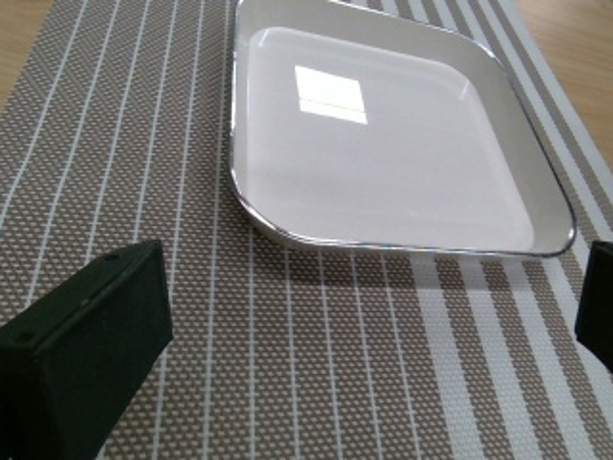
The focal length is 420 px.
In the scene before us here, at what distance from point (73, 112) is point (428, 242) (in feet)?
0.486

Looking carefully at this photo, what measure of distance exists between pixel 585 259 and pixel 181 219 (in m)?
0.183

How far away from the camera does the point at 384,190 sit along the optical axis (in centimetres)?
18.2

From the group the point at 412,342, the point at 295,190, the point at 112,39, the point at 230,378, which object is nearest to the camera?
the point at 230,378

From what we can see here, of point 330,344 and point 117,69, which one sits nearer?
point 330,344

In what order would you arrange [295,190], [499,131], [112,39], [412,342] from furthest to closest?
[499,131] → [112,39] → [295,190] → [412,342]

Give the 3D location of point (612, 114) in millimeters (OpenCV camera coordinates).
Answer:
(214, -81, 275)

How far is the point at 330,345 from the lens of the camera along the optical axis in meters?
0.138

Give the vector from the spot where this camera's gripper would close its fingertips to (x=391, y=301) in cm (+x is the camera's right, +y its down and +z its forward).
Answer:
(1.4, 1.9, 4.0)

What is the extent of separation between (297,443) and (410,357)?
0.157 feet

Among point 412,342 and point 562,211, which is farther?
point 562,211

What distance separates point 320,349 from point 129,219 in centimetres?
7.8

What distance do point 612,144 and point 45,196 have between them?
307 millimetres

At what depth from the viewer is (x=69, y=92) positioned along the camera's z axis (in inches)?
6.62

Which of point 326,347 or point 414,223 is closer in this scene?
point 326,347

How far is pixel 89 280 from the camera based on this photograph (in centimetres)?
7.0

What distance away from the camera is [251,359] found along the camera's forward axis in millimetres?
130

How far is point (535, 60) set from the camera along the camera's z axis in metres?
0.287

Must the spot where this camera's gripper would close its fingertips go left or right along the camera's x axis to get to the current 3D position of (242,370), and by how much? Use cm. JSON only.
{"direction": "left", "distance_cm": 3.7}

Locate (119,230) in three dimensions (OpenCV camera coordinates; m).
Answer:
(-0.062, 0.000, 0.142)

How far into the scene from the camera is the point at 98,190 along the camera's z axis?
14.8 centimetres

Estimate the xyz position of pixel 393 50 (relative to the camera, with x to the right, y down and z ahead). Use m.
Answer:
(0.052, -0.106, 0.242)

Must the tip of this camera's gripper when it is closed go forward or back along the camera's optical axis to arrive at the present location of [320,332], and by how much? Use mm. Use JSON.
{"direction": "forward", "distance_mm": 27}

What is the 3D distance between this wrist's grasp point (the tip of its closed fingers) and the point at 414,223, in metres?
0.070

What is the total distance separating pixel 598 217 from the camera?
21.0 centimetres

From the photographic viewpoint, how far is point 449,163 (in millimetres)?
202

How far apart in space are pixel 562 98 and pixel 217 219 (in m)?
0.248
